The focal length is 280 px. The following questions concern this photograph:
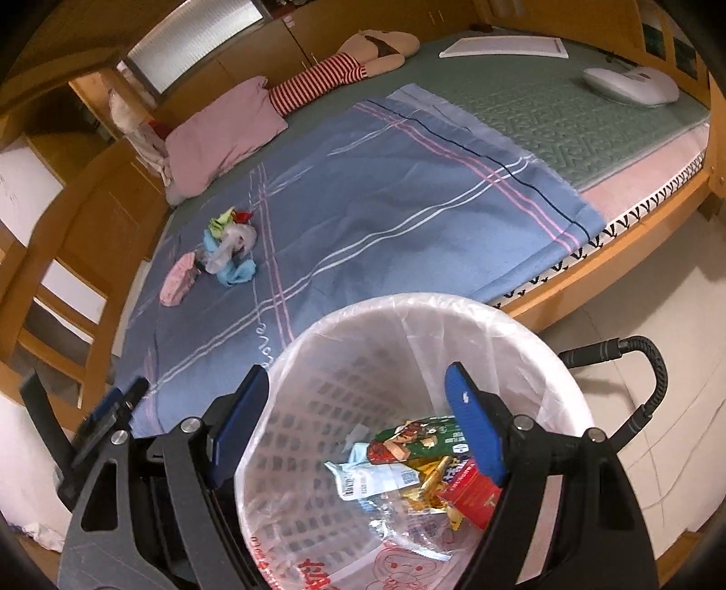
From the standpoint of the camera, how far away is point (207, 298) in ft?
1.502

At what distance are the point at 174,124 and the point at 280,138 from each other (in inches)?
36.29

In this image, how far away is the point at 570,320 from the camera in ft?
1.614

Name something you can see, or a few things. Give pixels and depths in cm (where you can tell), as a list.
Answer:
- white flat board [504,47]
- white bin [317,408]: 27.3 cm
- black cable [660,372]

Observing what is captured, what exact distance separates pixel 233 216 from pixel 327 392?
405 millimetres

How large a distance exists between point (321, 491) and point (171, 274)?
0.498 m

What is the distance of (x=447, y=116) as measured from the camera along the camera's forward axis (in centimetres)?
44.6

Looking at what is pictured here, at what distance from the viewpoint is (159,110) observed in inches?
38.53

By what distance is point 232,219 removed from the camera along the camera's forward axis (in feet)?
1.630

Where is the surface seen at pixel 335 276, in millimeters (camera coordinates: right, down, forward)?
(-29, -22, 342)

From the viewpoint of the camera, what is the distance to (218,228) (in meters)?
0.466

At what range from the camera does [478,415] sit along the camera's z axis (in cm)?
8.3

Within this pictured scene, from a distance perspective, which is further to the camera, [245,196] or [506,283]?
[245,196]

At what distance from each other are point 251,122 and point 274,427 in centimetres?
102.5

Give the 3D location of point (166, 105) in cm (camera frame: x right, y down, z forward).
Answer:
(-105.6, -103.5, 97.8)

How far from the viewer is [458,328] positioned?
0.176 meters

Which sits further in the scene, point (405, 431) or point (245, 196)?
point (245, 196)

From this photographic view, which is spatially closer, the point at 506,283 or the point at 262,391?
the point at 262,391
